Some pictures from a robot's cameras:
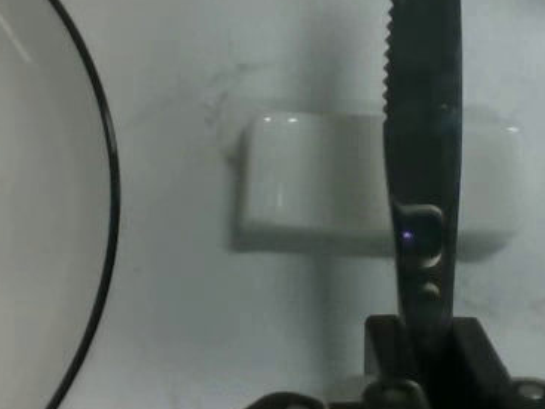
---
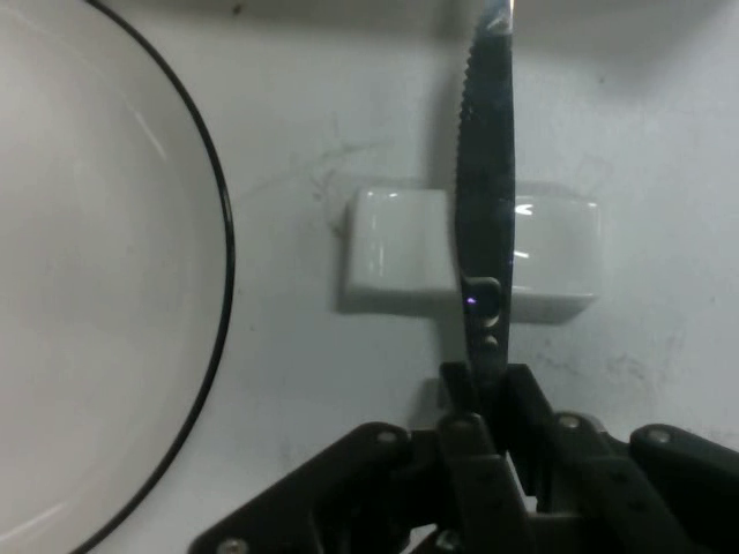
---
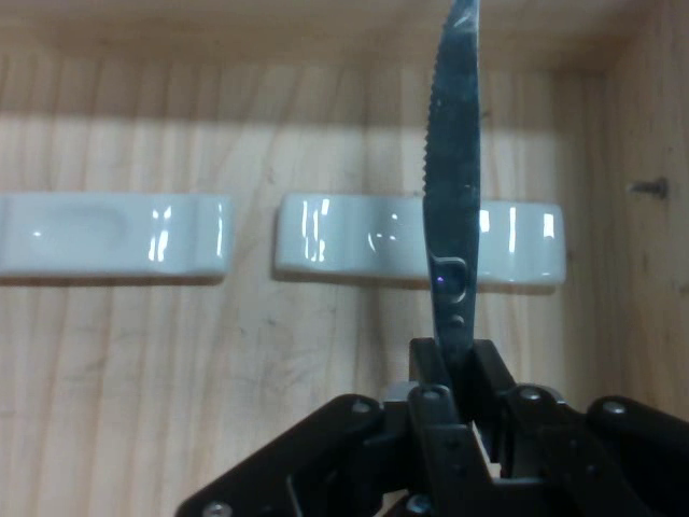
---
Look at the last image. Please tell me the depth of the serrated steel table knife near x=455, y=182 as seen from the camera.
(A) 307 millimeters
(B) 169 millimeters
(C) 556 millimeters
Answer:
B
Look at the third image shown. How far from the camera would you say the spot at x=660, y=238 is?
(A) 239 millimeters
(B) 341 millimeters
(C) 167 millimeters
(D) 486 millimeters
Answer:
A
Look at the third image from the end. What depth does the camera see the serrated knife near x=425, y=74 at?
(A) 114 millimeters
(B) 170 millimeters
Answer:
B
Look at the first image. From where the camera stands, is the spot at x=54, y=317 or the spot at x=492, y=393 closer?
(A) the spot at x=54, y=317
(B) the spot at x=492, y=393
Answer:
B
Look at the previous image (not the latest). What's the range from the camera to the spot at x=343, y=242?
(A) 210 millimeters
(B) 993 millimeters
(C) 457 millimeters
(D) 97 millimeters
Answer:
A
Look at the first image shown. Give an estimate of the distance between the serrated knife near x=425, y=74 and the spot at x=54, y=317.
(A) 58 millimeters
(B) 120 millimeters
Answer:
B
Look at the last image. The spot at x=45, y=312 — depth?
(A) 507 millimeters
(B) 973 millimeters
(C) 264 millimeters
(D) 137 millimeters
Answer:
C
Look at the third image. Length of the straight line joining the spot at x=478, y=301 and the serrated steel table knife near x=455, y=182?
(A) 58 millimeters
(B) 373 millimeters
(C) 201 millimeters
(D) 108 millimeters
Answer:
D
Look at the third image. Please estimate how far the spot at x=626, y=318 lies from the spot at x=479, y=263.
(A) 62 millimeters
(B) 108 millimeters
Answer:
A
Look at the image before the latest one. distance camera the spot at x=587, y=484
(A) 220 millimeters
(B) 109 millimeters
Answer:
B
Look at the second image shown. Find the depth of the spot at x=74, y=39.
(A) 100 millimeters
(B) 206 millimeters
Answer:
B
